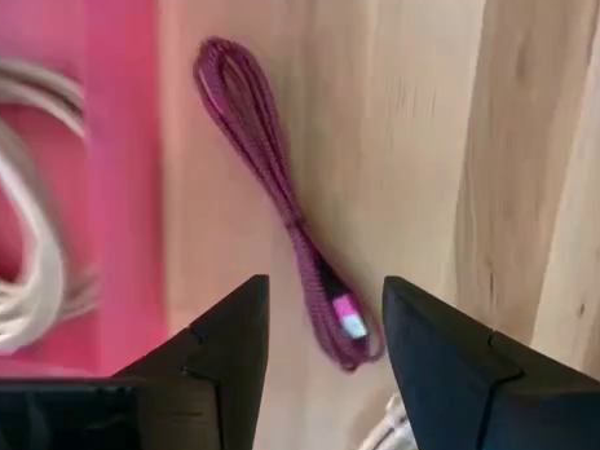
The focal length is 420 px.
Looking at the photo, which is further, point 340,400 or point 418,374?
point 340,400

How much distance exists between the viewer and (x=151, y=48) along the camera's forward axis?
193 millimetres

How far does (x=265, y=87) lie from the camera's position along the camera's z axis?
188 mm

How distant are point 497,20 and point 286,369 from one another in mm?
192

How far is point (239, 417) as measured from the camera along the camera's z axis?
72mm

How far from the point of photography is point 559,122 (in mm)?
180

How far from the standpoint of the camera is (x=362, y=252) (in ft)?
0.670

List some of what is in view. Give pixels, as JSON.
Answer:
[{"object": "dark red braided cable", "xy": [279, 188]}]

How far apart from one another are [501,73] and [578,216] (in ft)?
0.238

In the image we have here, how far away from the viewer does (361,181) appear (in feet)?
0.646

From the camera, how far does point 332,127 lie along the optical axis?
19.3 cm

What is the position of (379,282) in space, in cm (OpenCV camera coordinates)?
(3.9, 2.8, 20.6)

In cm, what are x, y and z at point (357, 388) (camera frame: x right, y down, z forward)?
(3.0, 8.7, 22.1)

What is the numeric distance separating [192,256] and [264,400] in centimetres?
9.0

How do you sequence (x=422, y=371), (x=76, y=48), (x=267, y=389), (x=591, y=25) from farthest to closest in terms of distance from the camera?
(x=267, y=389), (x=76, y=48), (x=591, y=25), (x=422, y=371)

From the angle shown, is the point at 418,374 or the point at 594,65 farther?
the point at 594,65

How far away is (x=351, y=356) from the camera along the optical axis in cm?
20.4

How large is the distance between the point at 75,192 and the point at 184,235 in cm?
6.1
